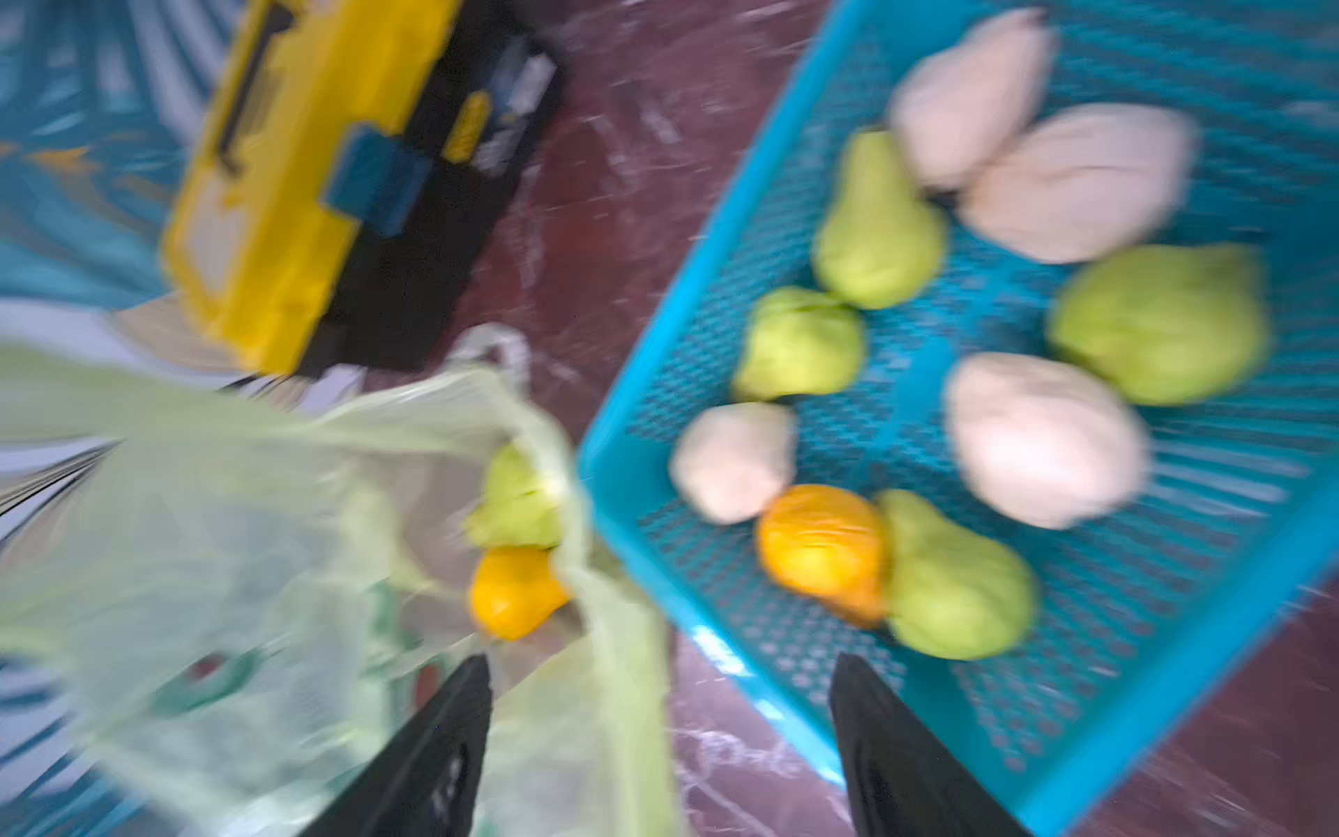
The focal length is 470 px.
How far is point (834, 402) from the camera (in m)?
0.322
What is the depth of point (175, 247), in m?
0.401
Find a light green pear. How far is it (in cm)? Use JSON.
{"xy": [881, 245], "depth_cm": 25.9}
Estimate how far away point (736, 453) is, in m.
0.284
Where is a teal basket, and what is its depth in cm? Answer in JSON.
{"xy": [1174, 579], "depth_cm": 20.0}
